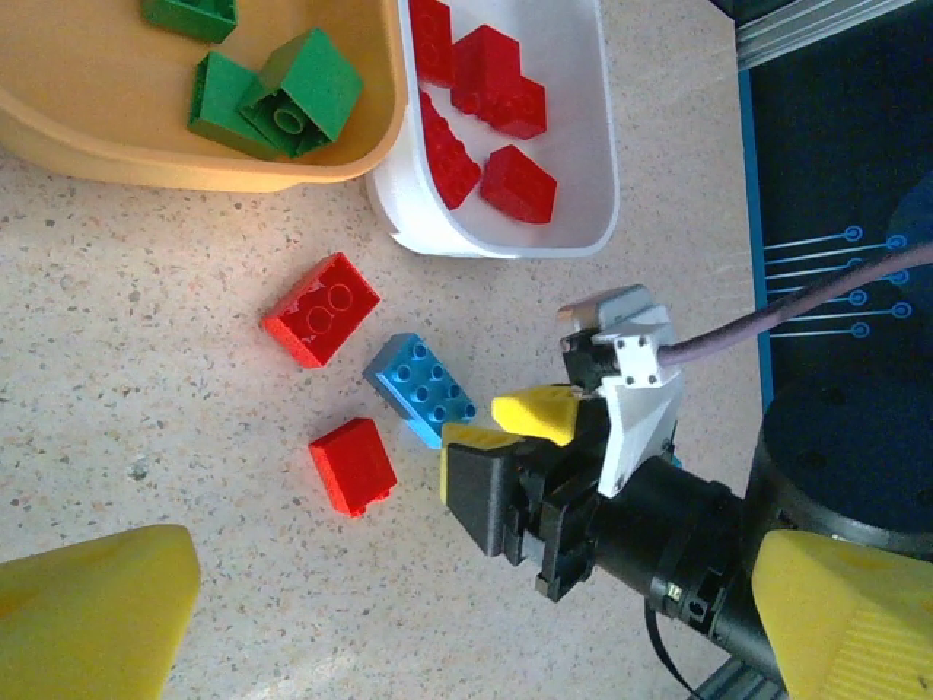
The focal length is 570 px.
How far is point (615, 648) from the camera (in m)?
0.443
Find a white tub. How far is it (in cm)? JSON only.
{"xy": [559, 32], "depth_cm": 37.1}
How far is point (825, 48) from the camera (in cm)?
65.1
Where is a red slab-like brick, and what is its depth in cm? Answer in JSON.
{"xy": [325, 306], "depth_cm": 26.8}
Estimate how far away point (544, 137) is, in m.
0.389
